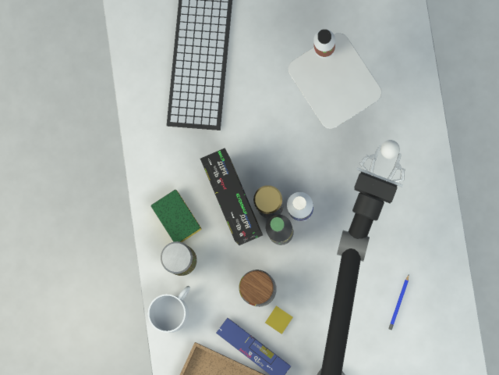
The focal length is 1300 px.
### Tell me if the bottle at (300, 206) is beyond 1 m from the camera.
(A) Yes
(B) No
A

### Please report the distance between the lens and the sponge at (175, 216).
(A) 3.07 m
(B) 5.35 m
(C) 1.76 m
A

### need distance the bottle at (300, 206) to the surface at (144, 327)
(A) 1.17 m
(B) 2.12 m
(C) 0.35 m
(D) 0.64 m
A

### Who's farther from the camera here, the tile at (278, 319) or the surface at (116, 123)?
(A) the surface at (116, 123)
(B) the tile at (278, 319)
A

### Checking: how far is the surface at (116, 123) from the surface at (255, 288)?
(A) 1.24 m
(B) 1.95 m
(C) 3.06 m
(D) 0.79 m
A

